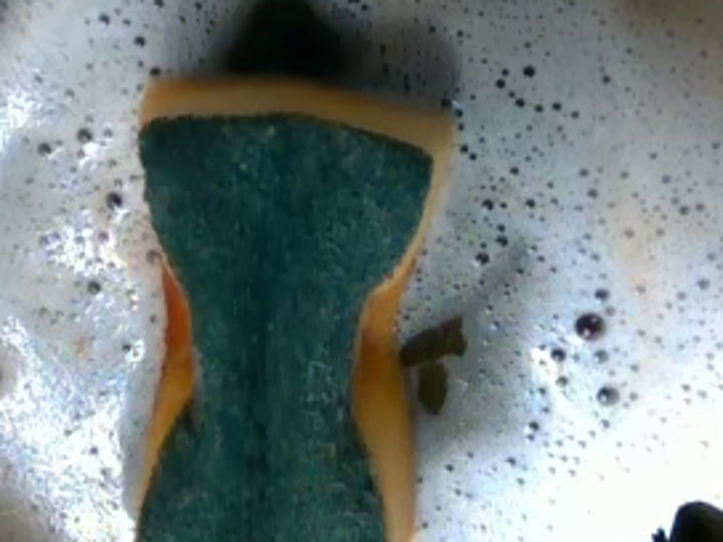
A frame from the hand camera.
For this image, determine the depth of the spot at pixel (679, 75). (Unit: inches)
Its depth is about 6.3in.
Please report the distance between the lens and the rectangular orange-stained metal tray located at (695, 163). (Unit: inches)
Roughly 6.5in from the viewpoint.
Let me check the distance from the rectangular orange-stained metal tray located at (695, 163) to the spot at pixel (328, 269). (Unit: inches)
Somewhere around 3.0in.
